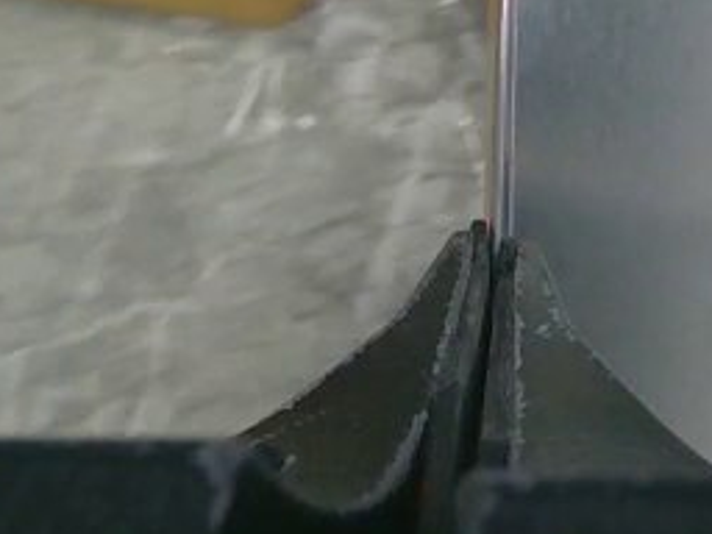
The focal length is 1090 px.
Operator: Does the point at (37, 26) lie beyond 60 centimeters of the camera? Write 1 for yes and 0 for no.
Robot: 0
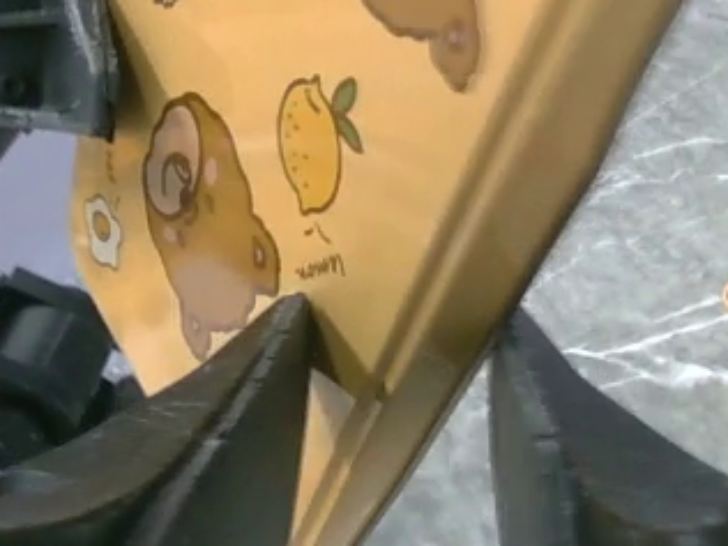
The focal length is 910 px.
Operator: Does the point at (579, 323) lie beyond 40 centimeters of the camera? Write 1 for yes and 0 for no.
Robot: 1
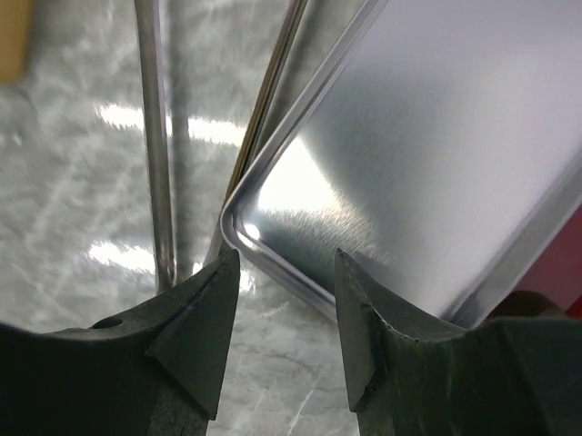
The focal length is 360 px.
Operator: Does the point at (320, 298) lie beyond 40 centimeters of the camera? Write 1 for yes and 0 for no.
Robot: 0
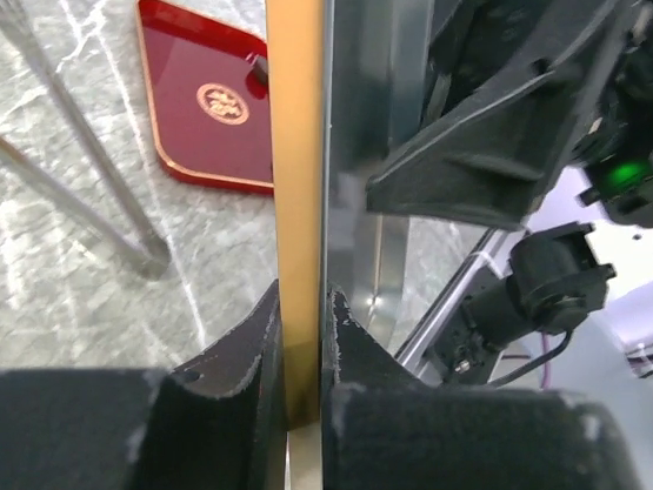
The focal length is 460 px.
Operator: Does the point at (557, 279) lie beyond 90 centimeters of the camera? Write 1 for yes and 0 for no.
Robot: 0
